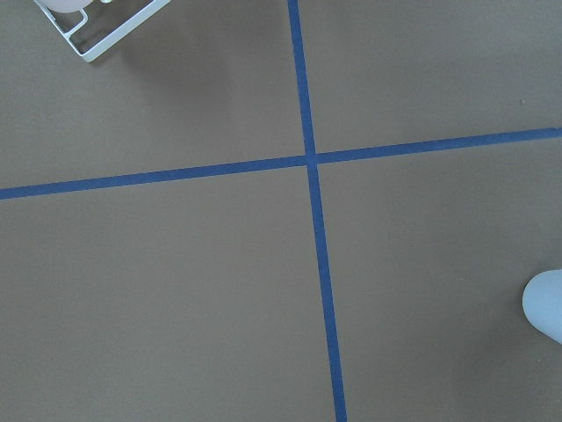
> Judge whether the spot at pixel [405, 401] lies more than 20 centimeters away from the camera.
Yes.
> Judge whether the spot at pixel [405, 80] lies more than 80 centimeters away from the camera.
No.
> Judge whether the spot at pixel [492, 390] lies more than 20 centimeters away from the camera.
Yes.
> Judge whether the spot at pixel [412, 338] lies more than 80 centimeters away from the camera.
No.
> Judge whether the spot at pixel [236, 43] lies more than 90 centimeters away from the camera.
No.
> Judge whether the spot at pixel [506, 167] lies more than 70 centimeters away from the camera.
No.
